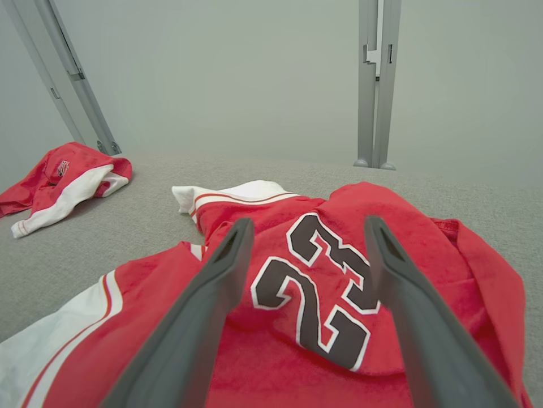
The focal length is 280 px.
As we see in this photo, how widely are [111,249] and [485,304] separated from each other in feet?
1.144

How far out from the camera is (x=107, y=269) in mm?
297

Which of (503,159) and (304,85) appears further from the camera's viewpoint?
(304,85)

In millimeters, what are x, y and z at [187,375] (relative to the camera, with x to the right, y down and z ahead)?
(-17, 36, 60)

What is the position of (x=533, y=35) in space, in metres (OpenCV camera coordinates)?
(0.451, -0.293, 0.424)

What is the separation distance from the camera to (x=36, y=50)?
2.989ft

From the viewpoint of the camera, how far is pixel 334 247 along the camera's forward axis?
0.201 meters

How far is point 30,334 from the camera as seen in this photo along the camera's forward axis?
0.754 ft

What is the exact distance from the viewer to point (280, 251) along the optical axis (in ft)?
0.618

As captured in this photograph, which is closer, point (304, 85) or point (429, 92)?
point (429, 92)

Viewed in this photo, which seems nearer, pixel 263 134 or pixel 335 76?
pixel 335 76

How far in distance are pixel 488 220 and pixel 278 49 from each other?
0.596 meters

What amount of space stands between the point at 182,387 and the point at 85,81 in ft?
4.231

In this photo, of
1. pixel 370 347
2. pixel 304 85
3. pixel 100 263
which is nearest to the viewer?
pixel 370 347

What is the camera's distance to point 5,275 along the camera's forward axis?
0.324 m

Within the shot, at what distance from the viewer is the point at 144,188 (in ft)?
1.435

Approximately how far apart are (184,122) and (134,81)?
21.2 centimetres

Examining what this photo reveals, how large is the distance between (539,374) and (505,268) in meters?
0.065

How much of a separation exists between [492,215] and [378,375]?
224 mm

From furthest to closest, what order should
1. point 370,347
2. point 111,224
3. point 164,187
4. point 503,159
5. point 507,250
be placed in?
point 503,159
point 164,187
point 111,224
point 507,250
point 370,347

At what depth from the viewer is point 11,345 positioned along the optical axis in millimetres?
224

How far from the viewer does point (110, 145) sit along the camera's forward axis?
118.1cm

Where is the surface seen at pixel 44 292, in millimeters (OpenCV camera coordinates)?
(-221, 87, 289)
